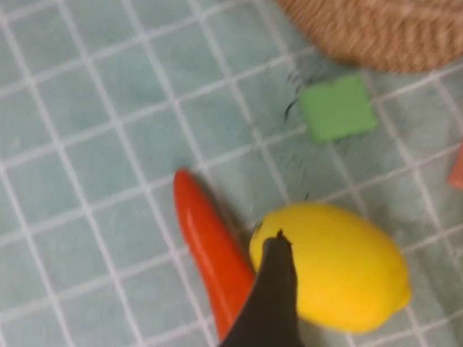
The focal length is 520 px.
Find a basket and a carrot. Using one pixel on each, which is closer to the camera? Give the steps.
Basket: at (393, 16), depth ≈ 23.5 cm
Carrot: at (225, 270), depth ≈ 29.6 cm
Compare the depths: 23.5 < 29.6
Closer to the camera: basket
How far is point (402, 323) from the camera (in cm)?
31.6
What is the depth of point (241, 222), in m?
0.325
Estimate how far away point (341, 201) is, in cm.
32.5
